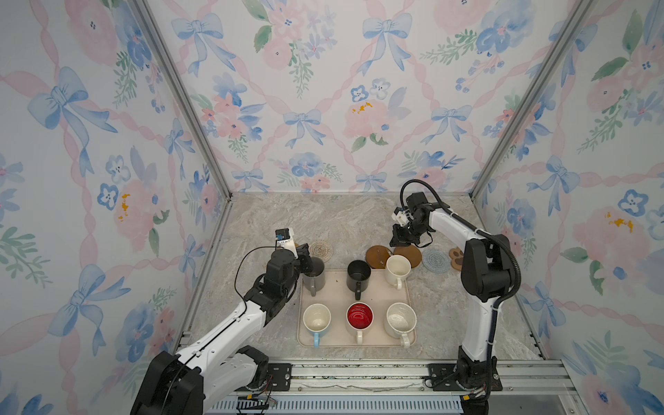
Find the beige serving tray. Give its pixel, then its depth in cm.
(380, 294), 91.8 cm
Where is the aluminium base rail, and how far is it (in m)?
(329, 388), 0.744 m
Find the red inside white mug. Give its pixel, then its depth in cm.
(360, 315), 85.4 cm
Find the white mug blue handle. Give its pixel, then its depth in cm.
(316, 318), 84.4 cm
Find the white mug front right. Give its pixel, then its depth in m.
(400, 318), 0.853 m
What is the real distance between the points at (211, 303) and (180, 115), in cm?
66.5
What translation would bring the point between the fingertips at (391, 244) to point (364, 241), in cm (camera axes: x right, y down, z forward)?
-9.4, -0.6, 7.9
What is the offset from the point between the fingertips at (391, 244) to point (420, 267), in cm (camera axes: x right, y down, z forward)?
11.3, 8.7, 0.5
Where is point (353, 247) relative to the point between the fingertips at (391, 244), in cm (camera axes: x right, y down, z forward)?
-14.1, 1.7, 6.0
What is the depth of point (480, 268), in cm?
55.8
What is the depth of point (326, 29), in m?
0.769
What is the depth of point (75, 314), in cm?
53.0
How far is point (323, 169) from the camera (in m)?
1.164
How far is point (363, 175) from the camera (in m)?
1.188
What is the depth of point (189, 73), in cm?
84.8
